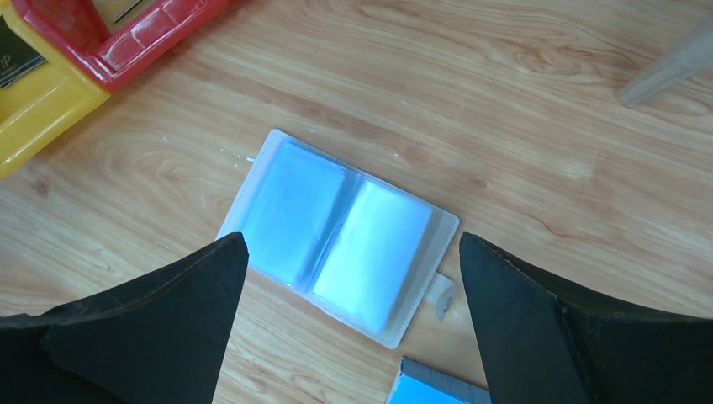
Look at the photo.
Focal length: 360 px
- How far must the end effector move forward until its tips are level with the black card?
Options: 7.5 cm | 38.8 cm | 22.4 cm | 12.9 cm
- 22.4 cm
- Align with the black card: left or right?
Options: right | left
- left
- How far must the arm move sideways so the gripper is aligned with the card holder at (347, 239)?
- right by 0.2 cm
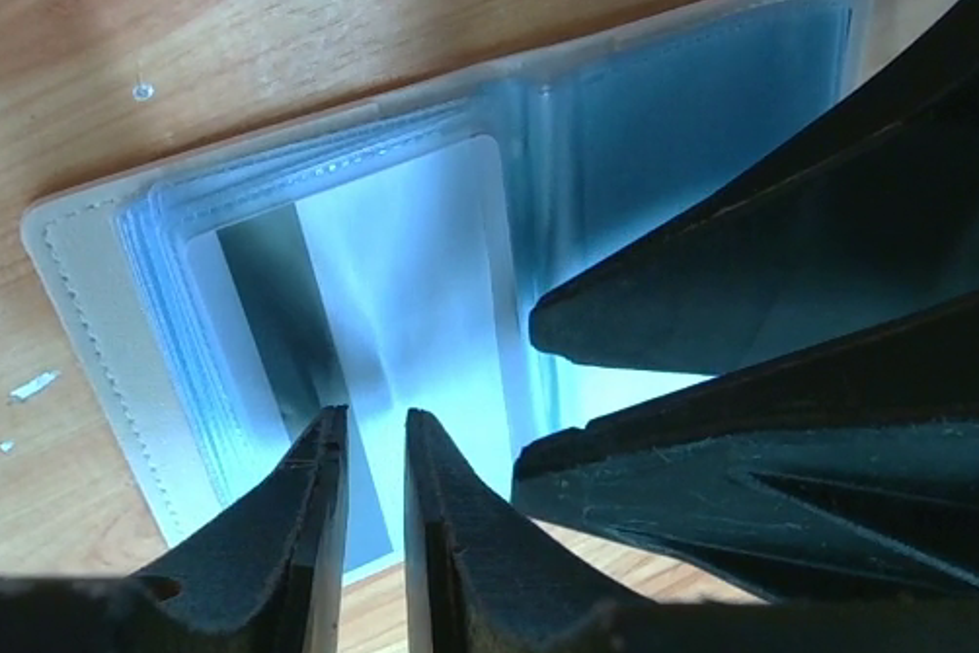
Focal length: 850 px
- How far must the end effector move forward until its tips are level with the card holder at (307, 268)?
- 1.7 cm
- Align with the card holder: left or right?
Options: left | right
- left
